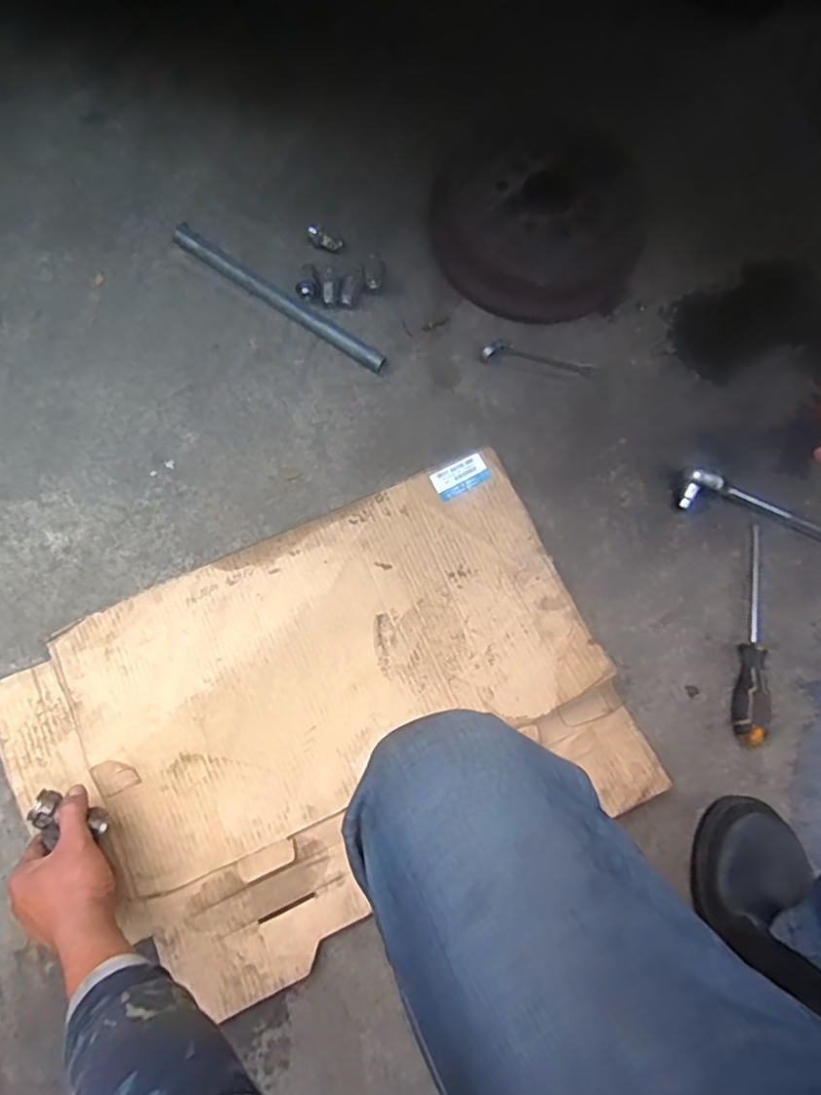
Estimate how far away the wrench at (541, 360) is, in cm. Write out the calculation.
Edges: (480, 350), (593, 365)
Actual size across the view ≈ 14.1 cm
Apparent size = √((593 - 480)² + (365 - 350)²) = 114 px
Focal length ≈ 590 px
Depth = focal length · actual size / apparent size = 590 · 14.1 / 114 = 73.0 cm
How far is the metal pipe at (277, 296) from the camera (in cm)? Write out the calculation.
Edges: (174, 231), (383, 368)
Actual size across the view ≈ 31.1 cm
Apparent size = √((383 - 174)² + (368 - 231)²) = 250 px
Depth = focal length · actual size / apparent size = 590 · 31.1 / 250 = 73.4 cm
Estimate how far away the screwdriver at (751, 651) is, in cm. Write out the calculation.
Edges: (751, 525), (750, 747)
Actual size across the view ≈ 24.6 cm
Apparent size = √((751 - 750)² + (747 - 525)²) = 222 px
Depth = focal length · actual size / apparent size = 590 · 24.6 / 222 = 65.4 cm
